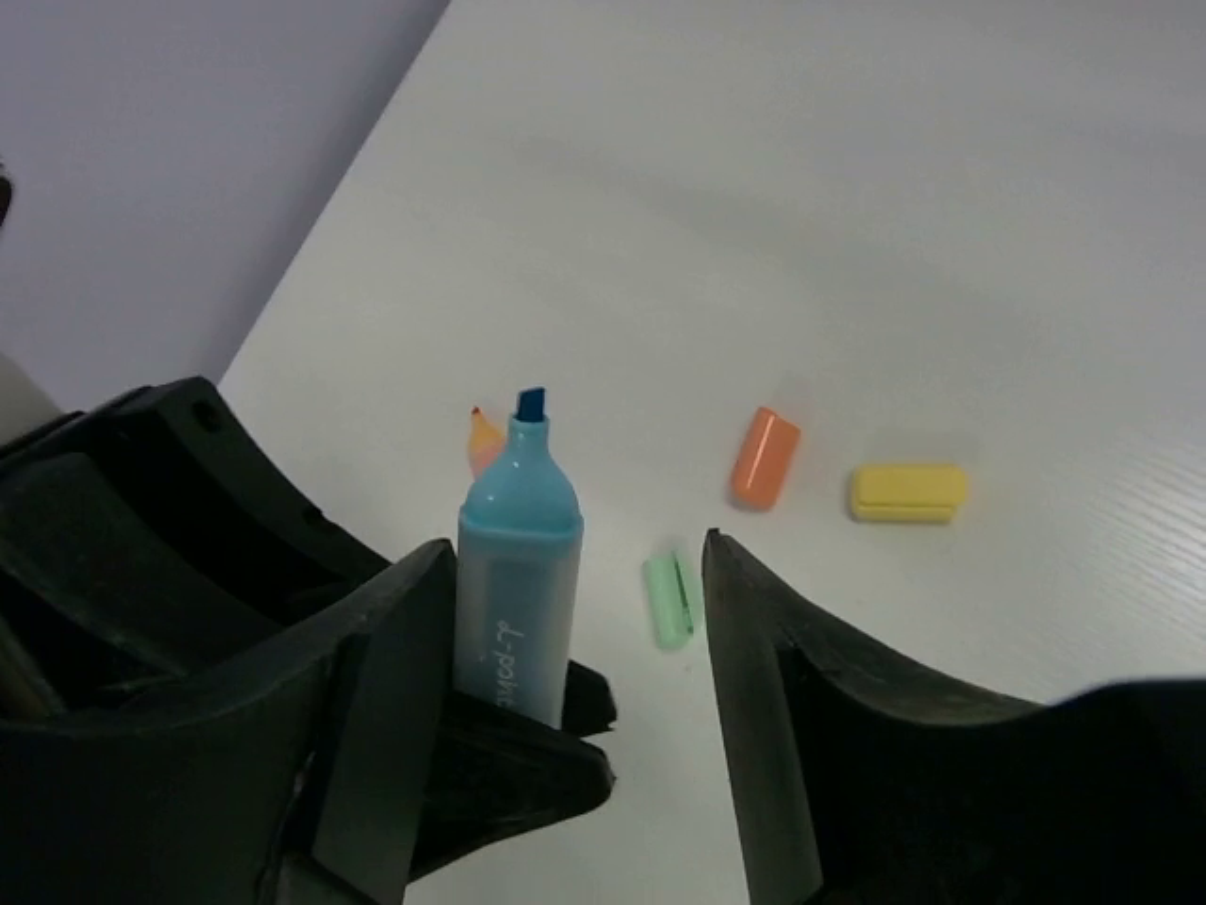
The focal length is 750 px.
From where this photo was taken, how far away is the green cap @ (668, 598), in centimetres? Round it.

33 centimetres.

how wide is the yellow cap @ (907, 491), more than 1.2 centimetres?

Yep.

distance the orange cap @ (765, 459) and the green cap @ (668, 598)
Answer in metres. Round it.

0.08 metres.

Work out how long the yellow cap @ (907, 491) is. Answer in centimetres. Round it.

4 centimetres.

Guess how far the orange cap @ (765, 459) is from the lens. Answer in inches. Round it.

13 inches.

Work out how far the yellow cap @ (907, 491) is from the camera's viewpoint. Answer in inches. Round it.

12 inches.

